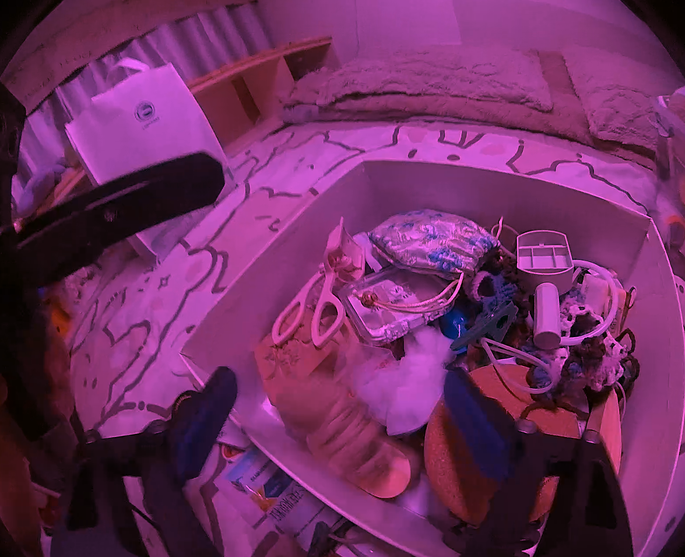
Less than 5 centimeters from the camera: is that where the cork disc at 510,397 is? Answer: No
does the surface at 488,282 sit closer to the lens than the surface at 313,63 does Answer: Yes
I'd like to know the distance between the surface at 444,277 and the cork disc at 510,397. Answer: Around 9.8 centimeters
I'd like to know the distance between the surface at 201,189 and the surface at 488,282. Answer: Around 19.1 centimeters
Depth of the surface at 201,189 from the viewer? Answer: Around 7.3 centimeters
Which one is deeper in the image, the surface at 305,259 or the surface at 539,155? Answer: The surface at 539,155
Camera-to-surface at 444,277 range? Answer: Around 18.8 centimeters
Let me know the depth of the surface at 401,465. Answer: Around 13.5 centimeters
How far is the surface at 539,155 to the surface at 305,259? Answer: Around 47.7 centimeters
